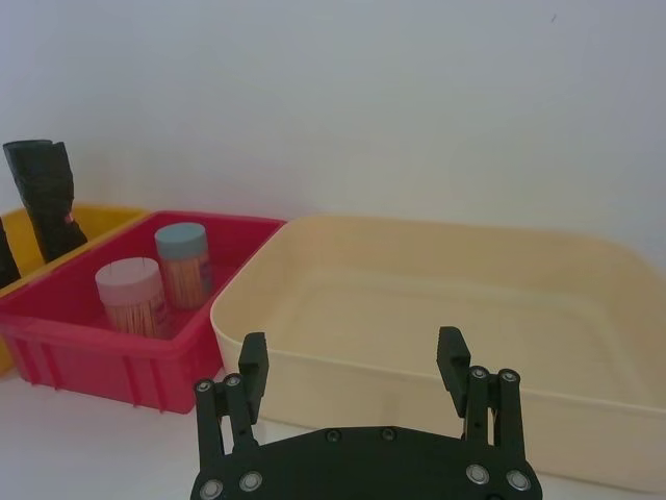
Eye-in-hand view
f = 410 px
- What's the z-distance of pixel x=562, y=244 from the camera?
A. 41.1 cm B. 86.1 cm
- A. 41.1 cm
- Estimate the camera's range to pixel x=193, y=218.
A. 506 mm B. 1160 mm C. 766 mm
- A. 506 mm
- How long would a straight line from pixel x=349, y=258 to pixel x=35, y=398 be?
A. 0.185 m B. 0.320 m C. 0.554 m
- B. 0.320 m
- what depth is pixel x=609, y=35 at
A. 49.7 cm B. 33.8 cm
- B. 33.8 cm
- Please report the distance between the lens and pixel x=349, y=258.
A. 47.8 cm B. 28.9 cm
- A. 47.8 cm
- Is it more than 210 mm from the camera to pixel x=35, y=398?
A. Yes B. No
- A. Yes
